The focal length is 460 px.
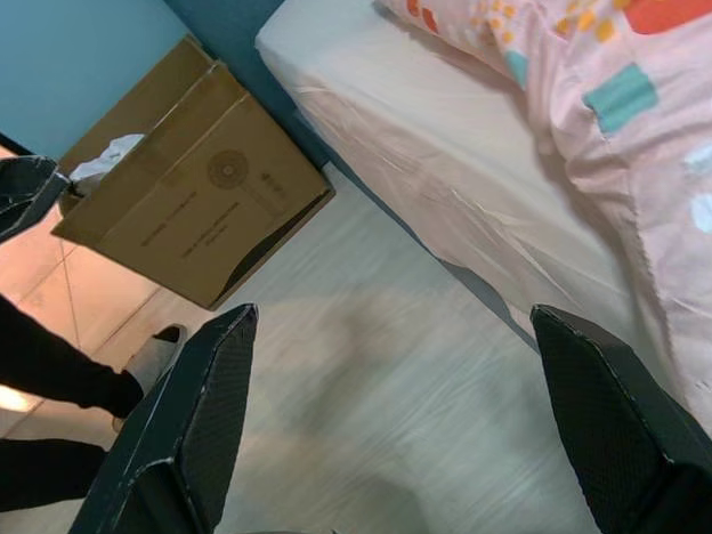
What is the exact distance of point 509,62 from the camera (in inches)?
12.30

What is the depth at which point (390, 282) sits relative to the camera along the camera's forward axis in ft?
3.10

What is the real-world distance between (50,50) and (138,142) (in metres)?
0.27

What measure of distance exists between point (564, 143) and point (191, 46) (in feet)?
2.86

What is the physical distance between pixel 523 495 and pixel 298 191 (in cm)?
72.0

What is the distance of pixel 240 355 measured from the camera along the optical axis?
9.6 cm

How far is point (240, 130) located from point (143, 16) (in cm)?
30.1

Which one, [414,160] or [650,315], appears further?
[414,160]

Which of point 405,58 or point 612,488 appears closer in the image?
point 612,488

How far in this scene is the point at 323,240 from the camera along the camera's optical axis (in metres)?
1.08

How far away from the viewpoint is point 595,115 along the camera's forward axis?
0.769 ft

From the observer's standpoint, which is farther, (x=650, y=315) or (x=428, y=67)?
(x=428, y=67)

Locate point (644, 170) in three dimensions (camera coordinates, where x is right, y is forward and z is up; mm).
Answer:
(137, 216, 46)

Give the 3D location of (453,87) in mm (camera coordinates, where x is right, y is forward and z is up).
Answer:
(101, 470, 186)

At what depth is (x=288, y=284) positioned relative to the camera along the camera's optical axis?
106.6 cm

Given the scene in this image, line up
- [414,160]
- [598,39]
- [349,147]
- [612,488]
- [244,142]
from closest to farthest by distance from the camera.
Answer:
[612,488] → [598,39] → [414,160] → [349,147] → [244,142]

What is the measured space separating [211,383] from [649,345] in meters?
0.31

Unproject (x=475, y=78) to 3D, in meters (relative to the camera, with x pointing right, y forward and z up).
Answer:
(0.120, 0.455, 0.189)

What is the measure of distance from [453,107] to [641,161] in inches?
10.47

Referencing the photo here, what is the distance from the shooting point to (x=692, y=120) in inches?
7.84

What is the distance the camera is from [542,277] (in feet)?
1.32

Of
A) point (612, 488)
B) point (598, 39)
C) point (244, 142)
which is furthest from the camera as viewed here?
point (244, 142)

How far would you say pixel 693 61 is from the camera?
0.20 meters
